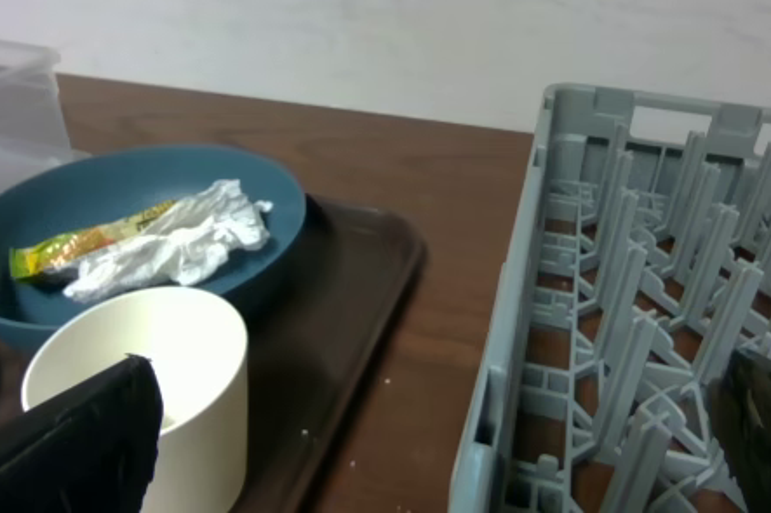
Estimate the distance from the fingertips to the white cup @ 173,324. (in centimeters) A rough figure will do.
around 18cm
